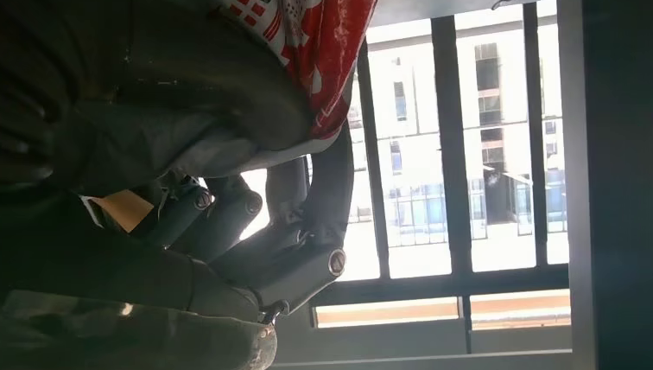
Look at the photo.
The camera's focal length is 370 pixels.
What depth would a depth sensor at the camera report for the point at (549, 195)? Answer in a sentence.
The camera depth at the point at (549, 195) is 2.57 m.
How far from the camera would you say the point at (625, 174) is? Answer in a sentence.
The point at (625, 174) is at a depth of 0.30 m.
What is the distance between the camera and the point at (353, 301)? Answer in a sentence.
The range from the camera to the point at (353, 301) is 2.68 m.
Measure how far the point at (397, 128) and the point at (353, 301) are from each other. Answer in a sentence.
From the point at (397, 128) to the point at (353, 301) it is 1.28 m.
